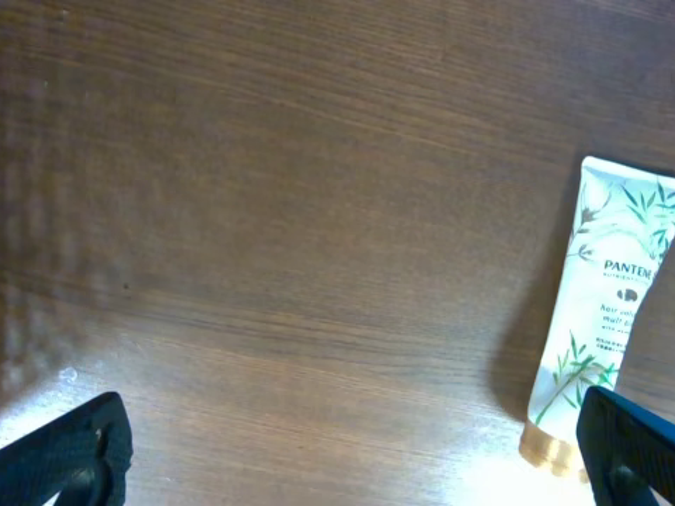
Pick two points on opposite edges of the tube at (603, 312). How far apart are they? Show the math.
Real span ≈ 21.2 cm
Edges: (562, 475), (640, 171)
Apparent span = √((640 - 562)² + (475 - 171)²) = 314 px
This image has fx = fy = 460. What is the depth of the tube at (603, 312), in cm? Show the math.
Depth = focal length · real span / apparent span = 460 · 21.2 / 314 = 31.1 cm
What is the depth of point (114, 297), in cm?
33.0
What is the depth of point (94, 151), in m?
0.309
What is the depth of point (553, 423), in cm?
31.5
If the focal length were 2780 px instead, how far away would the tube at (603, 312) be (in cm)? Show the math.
Depth = focal length · real span / apparent span = 2780 · 21.2 / 314 = 187.7 cm
